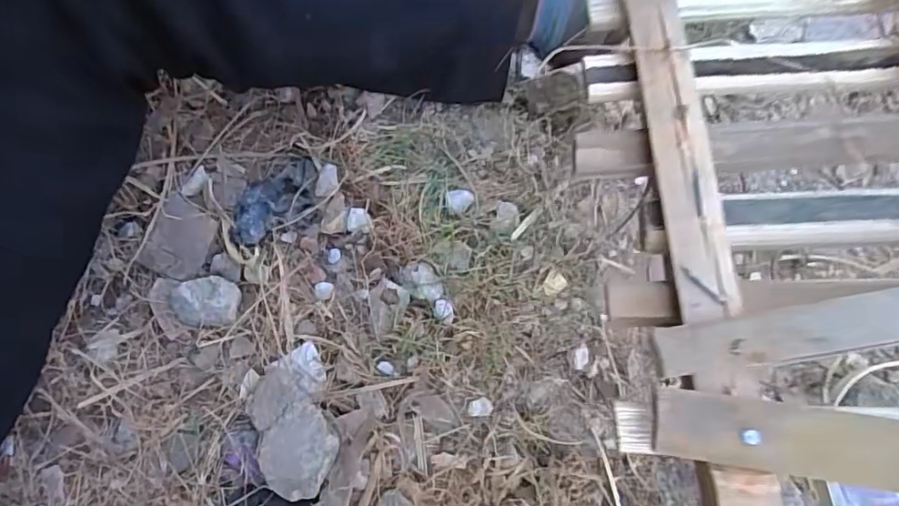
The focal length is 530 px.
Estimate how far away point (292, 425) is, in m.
0.415
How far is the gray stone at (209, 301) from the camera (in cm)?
46.5
